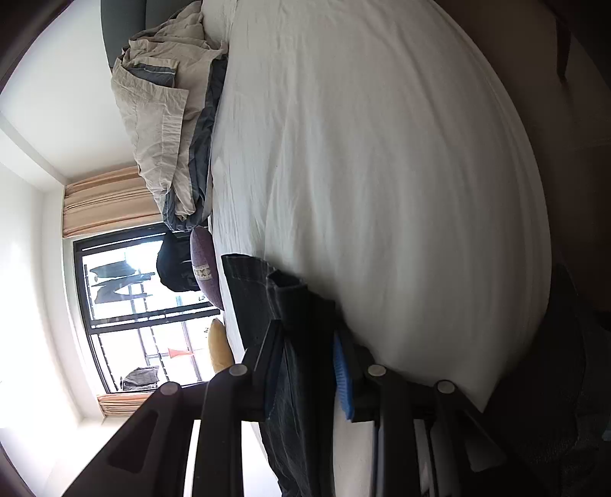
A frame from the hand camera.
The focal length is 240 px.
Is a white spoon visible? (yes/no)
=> no
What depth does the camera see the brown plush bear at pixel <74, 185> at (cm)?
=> no brown plush bear visible
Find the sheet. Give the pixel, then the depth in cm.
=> <382, 172>, 9.8 centimeters
